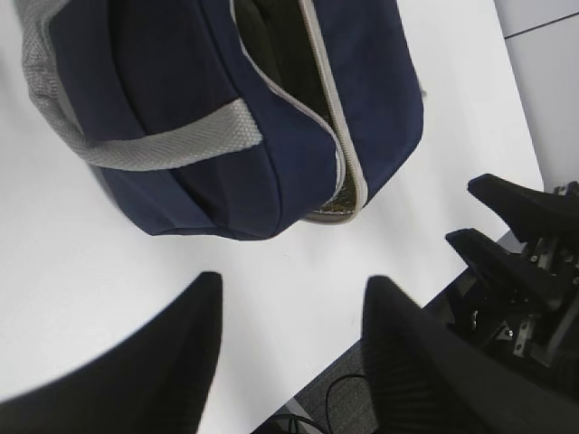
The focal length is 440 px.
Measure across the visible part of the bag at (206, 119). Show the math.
True size ≈ 20.8 cm
Edge pixels: (47, 119), (422, 119)
Size in pixels = 422 − 47 = 375 px
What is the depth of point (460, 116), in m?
0.618
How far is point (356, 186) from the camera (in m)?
0.261
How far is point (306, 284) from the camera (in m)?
0.464
